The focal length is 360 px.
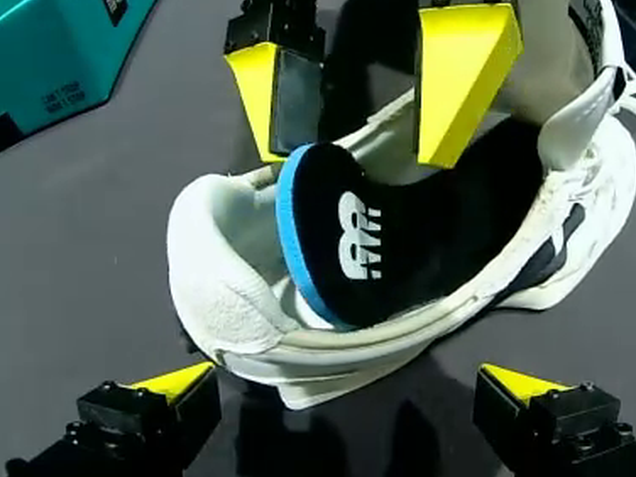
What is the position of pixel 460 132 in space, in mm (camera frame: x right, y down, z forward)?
(33, -25, 76)

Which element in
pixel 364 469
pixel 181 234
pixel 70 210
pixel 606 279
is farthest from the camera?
pixel 70 210

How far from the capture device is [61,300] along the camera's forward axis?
205mm

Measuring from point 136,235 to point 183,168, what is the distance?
0.059 meters

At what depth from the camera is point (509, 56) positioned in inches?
2.79

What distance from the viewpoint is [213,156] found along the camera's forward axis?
0.247m

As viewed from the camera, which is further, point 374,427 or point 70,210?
point 70,210

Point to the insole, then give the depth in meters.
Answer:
[342, 234], 0.105 meters

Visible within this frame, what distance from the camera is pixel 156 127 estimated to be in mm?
267

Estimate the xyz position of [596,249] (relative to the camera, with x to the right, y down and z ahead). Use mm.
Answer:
(153, 6, 154)

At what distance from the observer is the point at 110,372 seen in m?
0.182

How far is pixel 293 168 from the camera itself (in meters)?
0.094

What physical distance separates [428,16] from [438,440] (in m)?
0.184

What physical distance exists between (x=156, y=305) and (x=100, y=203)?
0.102 m

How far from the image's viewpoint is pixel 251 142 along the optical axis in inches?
9.84

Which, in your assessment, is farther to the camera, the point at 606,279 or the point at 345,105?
the point at 345,105

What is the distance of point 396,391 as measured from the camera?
6.72 inches

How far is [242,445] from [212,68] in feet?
0.989
